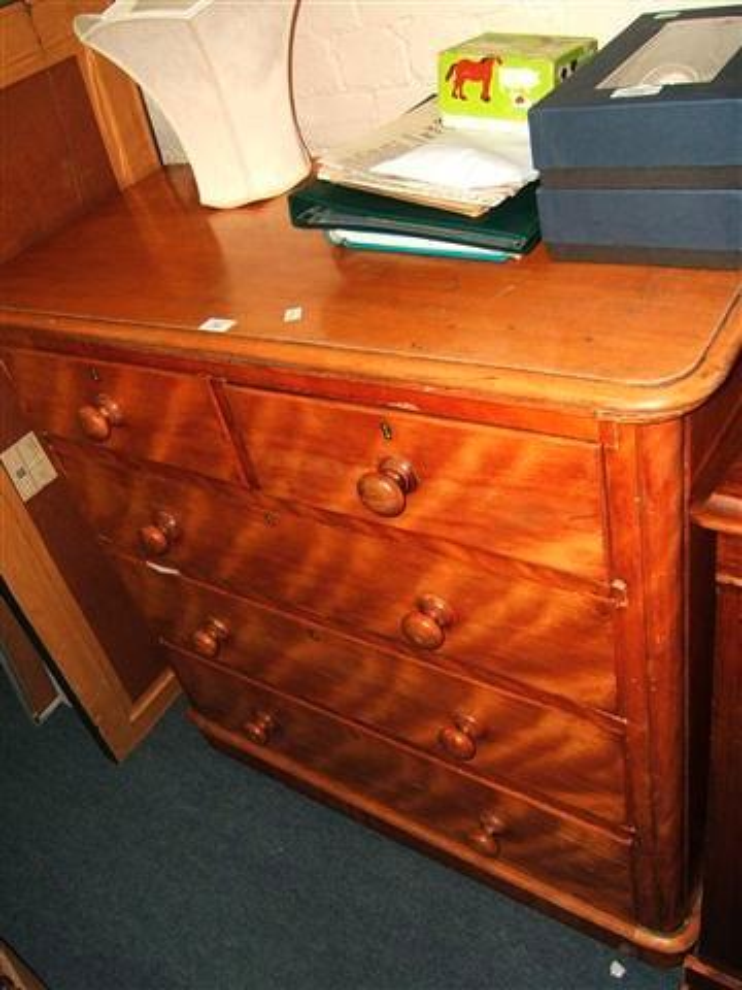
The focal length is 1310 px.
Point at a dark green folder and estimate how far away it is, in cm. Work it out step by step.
Position in the image: (415, 217)
Edges: (289, 205), (536, 229)
Apparent size = √((536 − 289)² + (229 − 205)²) = 248 px
Actual size ≈ 31.2 cm
Distance = focal length × actual size ÷ apparent size = 1310 × 31.2 ÷ 248 = 164.8 cm
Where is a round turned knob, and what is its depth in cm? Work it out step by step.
Position in the image: (388, 487)
Edges: (367, 508), (409, 463)
Apparent size = √((409 − 367)² + (508 − 463)²) = 62 px
Actual size ≈ 7.5 cm
Distance = focal length × actual size ÷ apparent size = 1310 × 7.5 ÷ 62 = 158.5 cm
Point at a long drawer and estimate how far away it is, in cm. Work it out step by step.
Position in the image: (359, 578)
Edges: (71, 483), (611, 661)
Apparent size = √((611 − 71)² + (661 − 483)²) = 569 px
Actual size ≈ 78.3 cm
Distance = focal length × actual size ÷ apparent size = 1310 × 78.3 ÷ 569 = 180.3 cm
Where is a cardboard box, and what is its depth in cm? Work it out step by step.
Position in the image: (506, 75)
Edges: (440, 97), (596, 44)
Apparent size = √((596 − 440)² + (97 − 44)²) = 165 px
Actual size ≈ 21.7 cm
Distance = focal length × actual size ÷ apparent size = 1310 × 21.7 ÷ 165 = 172.3 cm
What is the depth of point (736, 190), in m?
1.44
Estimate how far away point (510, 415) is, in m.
1.47
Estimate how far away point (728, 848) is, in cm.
176.5
